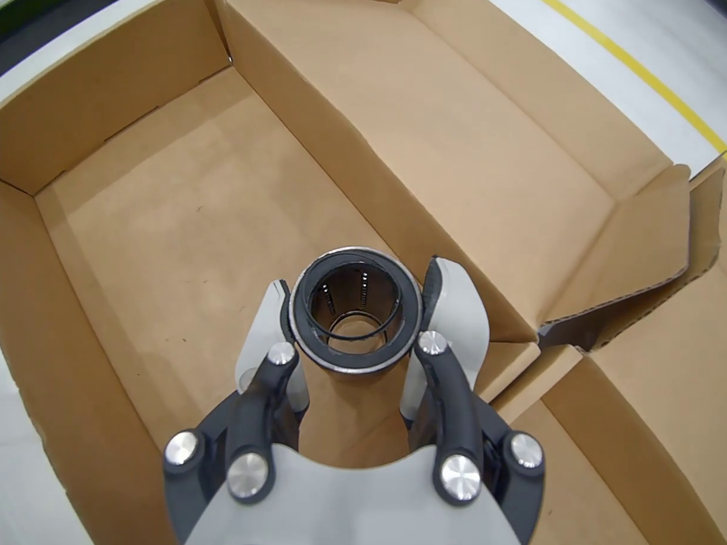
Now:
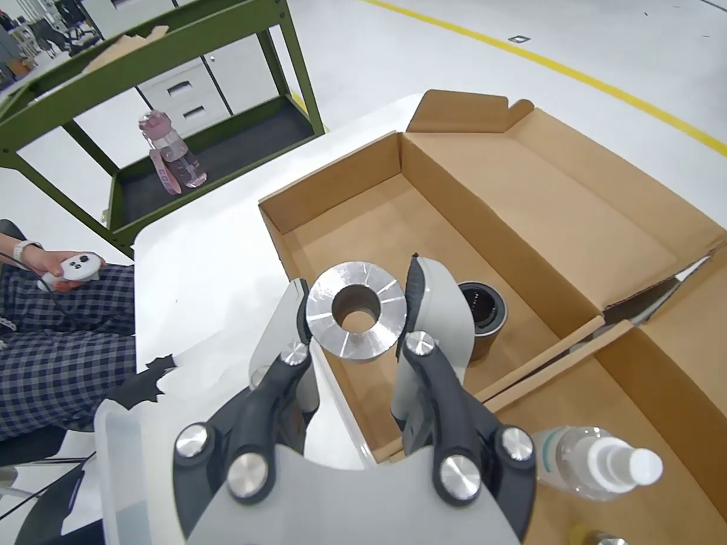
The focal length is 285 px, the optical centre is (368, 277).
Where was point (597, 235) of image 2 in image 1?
[527, 178]
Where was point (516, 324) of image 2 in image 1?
hidden
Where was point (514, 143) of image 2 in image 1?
[413, 20]
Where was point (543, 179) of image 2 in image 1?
[453, 82]
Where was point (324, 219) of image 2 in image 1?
[103, 159]
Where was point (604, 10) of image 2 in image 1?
out of view
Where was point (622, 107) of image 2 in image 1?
[538, 1]
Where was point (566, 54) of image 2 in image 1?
out of view
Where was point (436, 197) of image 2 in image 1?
[284, 111]
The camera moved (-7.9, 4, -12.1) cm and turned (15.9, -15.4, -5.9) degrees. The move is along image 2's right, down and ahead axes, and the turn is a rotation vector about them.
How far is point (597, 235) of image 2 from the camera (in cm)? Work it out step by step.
Same point in image 1: (527, 178)
Lens distortion: too large to triangulate
Depth by eye ≈ 28.6 cm
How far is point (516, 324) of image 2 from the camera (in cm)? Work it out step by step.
Same point in image 1: hidden, so can't triangulate
Depth by eye ≈ 28.6 cm
